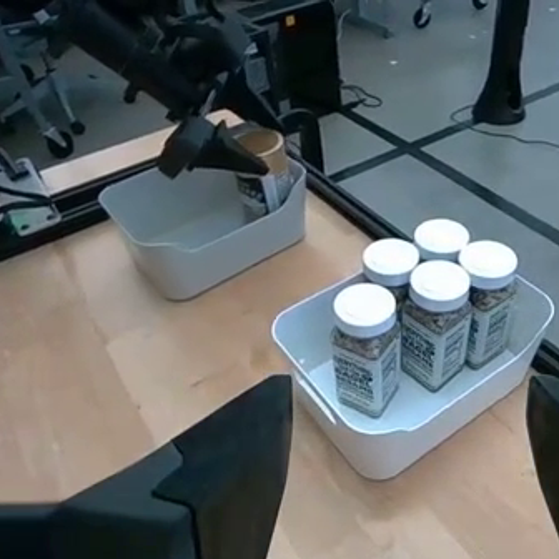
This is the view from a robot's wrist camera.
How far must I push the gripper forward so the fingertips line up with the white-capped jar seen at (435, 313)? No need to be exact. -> Roughly 28 cm.
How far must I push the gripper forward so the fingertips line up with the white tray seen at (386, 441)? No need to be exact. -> Roughly 21 cm.
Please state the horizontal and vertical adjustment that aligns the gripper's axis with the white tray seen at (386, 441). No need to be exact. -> 1 cm right, 16 cm down.
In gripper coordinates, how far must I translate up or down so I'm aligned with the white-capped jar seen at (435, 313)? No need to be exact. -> 9 cm down.
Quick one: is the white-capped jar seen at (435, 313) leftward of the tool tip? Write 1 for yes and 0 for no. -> 0
